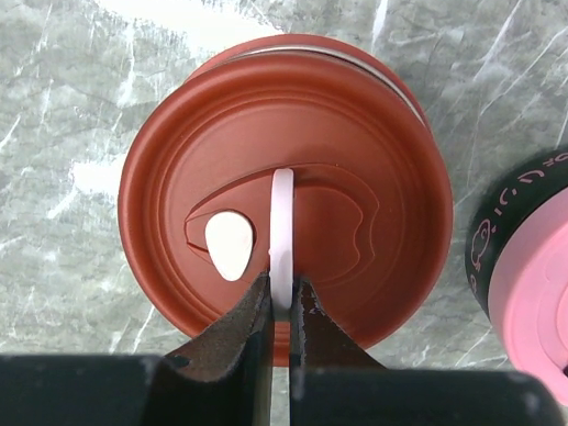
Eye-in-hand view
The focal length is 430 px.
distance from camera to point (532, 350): 0.189 m
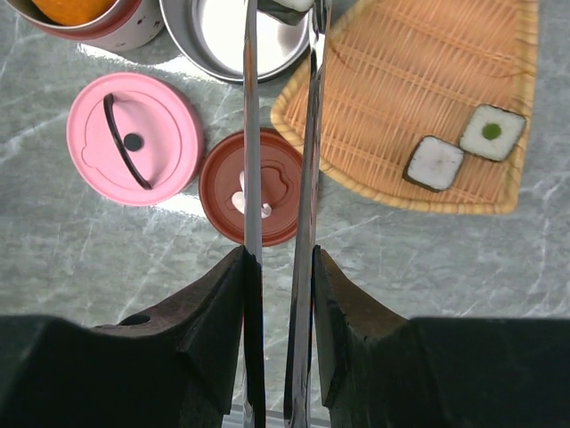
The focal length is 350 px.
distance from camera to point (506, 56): 0.289 m
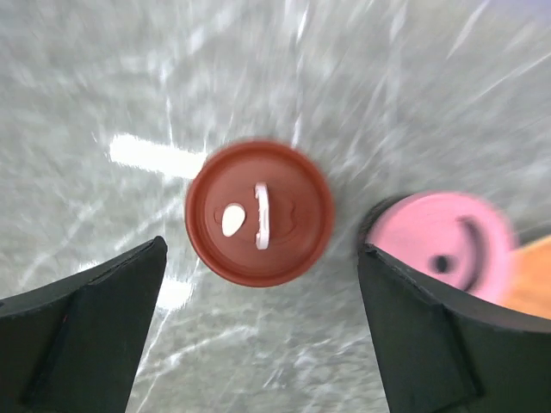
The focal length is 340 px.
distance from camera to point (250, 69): 0.339 m
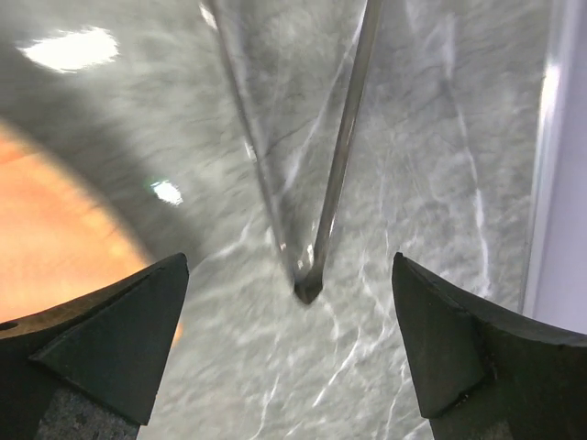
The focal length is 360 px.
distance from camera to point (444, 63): 0.195 m
